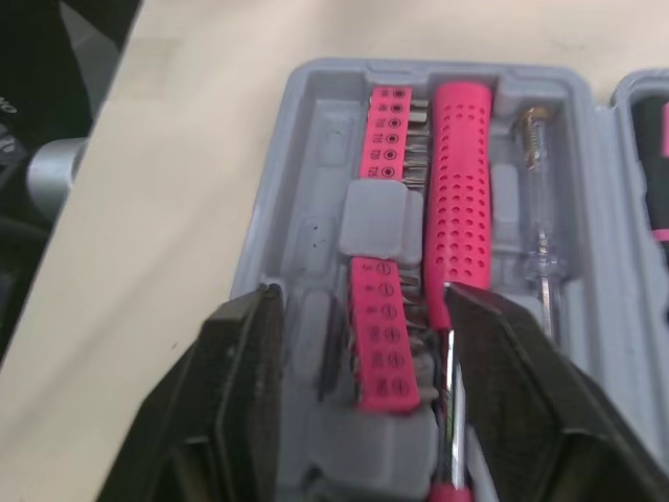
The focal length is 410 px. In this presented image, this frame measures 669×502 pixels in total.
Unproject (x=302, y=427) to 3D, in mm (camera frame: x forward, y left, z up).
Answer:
(113, 8, -49)

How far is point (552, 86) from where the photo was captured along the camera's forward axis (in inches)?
5.96

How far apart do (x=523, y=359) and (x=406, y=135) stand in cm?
10.3

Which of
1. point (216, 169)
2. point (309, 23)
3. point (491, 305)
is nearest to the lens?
point (491, 305)

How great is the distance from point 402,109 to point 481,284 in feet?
0.24

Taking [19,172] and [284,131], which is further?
[19,172]

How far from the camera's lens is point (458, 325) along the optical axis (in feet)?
0.35

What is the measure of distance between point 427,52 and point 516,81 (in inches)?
1.96

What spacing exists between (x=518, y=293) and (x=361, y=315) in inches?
2.00

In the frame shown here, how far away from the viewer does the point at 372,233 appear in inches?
5.28

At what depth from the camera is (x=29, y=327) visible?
14.2cm

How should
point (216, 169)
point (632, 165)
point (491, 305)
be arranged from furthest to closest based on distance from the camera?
point (216, 169), point (632, 165), point (491, 305)

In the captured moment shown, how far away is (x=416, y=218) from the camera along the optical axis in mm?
140

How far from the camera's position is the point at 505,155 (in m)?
0.15

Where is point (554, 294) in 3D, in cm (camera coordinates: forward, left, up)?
(12.6, -6.9, -1.3)

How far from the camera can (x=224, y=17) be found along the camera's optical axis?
20.9cm

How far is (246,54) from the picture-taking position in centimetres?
19.6

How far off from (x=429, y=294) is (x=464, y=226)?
0.03 m

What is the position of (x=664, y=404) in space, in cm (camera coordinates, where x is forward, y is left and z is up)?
(10.8, -8.9, -4.1)

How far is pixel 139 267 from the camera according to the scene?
0.503 ft

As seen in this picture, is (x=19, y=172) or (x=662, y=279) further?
(x=19, y=172)

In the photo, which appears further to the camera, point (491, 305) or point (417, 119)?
point (417, 119)

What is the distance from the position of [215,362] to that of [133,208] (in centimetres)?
12.0
